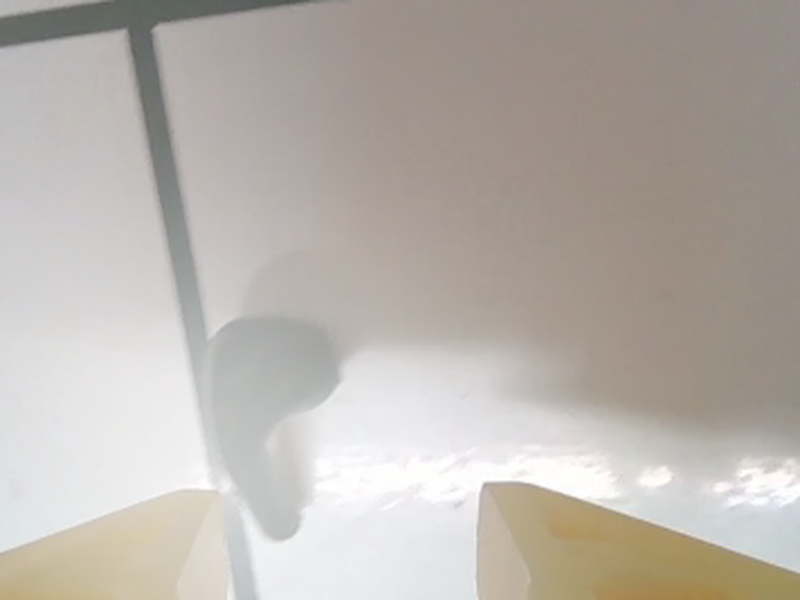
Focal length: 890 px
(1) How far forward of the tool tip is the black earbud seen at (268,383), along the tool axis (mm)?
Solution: 19 millimetres
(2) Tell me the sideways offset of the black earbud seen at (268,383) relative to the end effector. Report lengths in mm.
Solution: Left 10 millimetres
